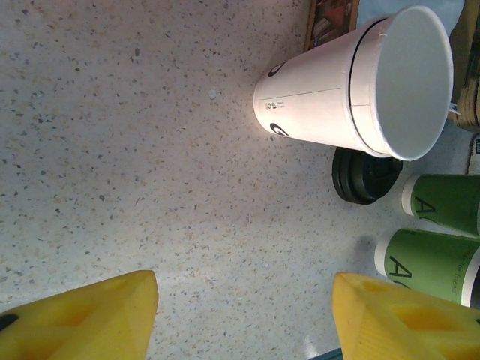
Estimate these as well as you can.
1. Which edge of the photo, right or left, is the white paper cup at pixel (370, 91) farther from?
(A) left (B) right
A
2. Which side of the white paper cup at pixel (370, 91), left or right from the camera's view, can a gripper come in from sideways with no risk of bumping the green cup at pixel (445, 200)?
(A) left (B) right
A
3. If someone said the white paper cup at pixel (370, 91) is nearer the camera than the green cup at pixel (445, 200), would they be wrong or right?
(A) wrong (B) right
B
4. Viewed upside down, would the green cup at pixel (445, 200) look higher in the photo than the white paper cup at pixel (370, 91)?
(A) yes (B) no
A
